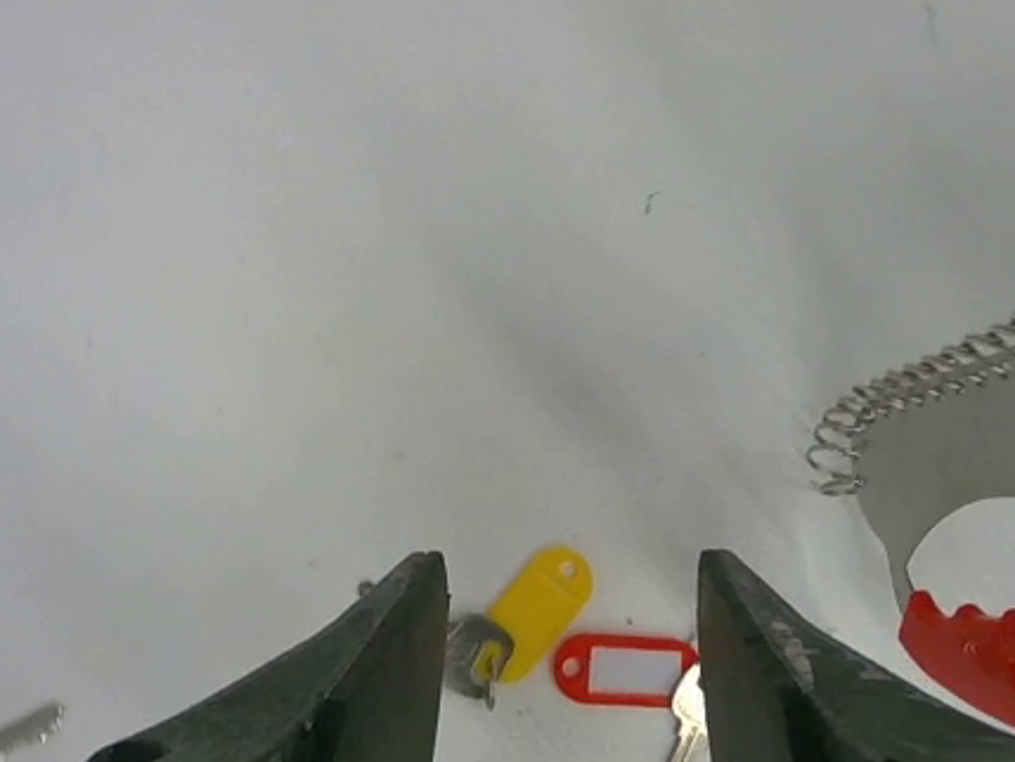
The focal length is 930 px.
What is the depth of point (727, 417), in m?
0.314
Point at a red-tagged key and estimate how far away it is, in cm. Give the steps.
Pixel: (597, 666)
Endpoints: (554, 665), (681, 674)
Size in pixels = √((681 − 554)² + (674 − 665)²) = 127 px
True size ≈ 4.1 cm
Distance from the camera = focal length × true size / size in pixels = 930 × 4.1 / 127 = 30.0 cm
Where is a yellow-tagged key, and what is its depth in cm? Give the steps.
Pixel: (550, 592)
Endpoints: (508, 589), (562, 635)
Size in pixels = √((562 − 508)² + (635 − 589)²) = 71 px
True size ≈ 2.3 cm
Distance from the camera = focal length × true size / size in pixels = 930 × 2.3 / 71 = 30.1 cm
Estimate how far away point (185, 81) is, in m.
0.307
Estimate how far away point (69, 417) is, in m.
0.285
